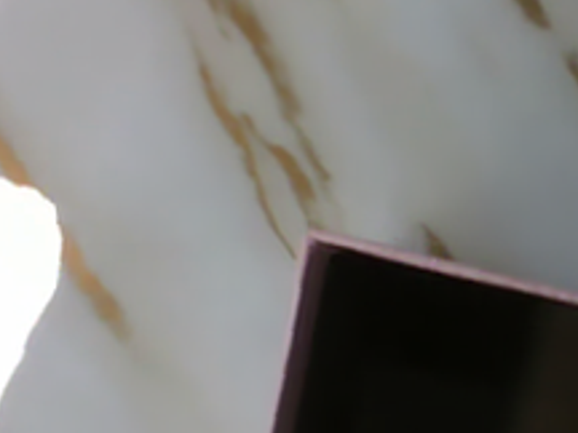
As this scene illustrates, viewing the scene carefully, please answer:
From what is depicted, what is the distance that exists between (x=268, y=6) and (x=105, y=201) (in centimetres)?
6.7

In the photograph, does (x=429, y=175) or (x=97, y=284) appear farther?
(x=97, y=284)

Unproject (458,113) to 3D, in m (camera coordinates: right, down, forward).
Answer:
(0.043, -0.027, 0.308)

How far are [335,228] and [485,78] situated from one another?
0.055 meters

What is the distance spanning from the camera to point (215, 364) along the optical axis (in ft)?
1.050

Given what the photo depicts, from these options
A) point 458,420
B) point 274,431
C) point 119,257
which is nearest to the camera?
point 274,431

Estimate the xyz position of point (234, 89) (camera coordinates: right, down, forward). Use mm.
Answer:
(-14, -33, 323)

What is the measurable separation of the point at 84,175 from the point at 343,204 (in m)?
0.070

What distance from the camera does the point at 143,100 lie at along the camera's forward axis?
32.9cm

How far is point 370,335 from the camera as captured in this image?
30.5 cm

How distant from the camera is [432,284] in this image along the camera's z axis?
303 millimetres

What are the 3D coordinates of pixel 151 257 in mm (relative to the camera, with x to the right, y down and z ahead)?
(-35, 11, 326)

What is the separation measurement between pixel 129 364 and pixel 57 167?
0.056m

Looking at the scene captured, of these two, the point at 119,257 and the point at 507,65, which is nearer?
the point at 507,65

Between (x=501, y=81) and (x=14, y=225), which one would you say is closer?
(x=501, y=81)

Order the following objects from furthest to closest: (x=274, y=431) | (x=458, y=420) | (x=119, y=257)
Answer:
(x=119, y=257), (x=458, y=420), (x=274, y=431)

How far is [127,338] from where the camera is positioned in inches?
12.86

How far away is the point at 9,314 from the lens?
33.5 cm

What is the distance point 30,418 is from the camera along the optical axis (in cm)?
33.2

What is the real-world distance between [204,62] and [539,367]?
0.387 ft

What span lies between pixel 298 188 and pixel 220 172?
2.1cm

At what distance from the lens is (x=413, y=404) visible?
0.303 meters

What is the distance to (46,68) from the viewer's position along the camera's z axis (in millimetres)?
336
